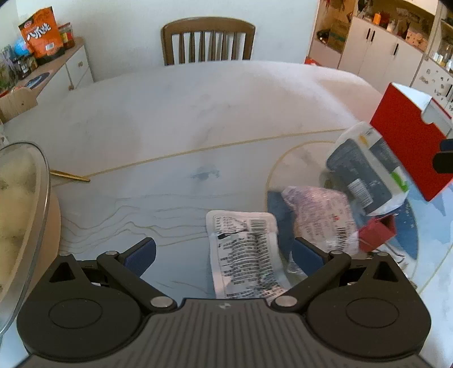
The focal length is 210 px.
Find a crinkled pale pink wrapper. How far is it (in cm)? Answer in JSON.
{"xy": [320, 218], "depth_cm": 17.7}
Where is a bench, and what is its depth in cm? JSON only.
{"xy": [170, 119], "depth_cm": 31.4}
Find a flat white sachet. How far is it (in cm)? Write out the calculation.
Position in the image: (245, 252)
Opposite edges: (210, 259), (279, 251)
Span in the image = sqrt((279 - 210)^2 + (259 - 251)^2) = 69 px
Real span ≈ 6.4 cm
Distance = focal length * real span / span in the image = 210 * 6.4 / 69 = 19.5 cm
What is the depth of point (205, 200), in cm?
23.4
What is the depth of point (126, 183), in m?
0.24
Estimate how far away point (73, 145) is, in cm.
27.6
